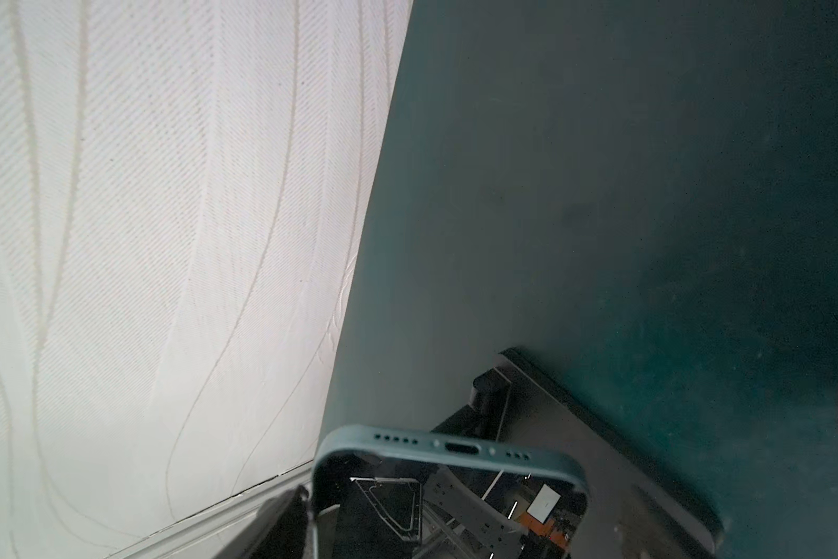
How far must the end effector travel sideways and vertically to aim directly at the phone at pixel <468, 521>?
right 0.2 cm, down 0.3 cm
What's the depth to the phone at pixel <468, 521>?
~9.4 cm
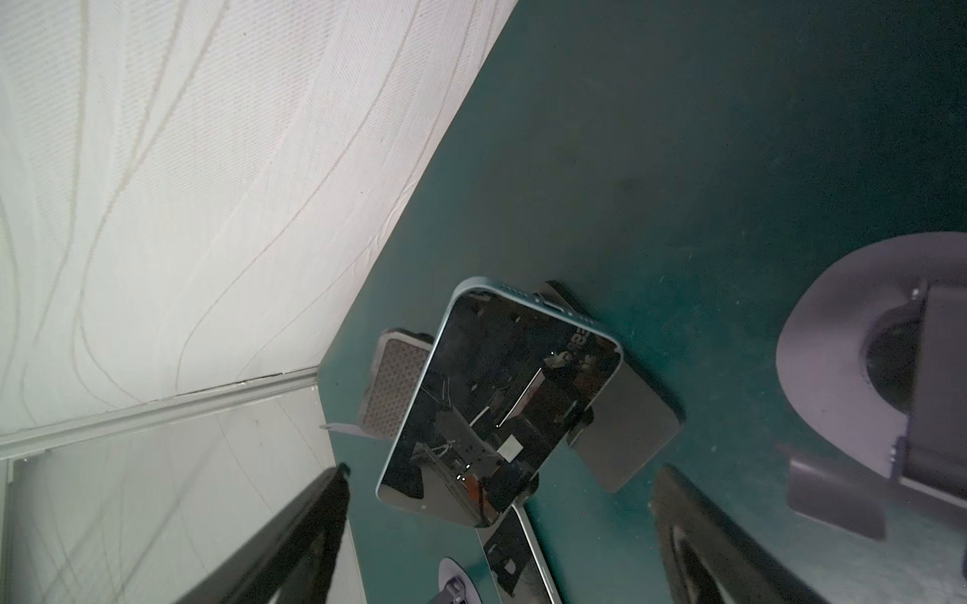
How far must the end effector travel sideways and vertically to aim directly at the phone at pixel <522, 361>?
right 1.0 cm, up 0.4 cm
What's the depth to the phone at pixel <522, 361>?
~13.4 cm
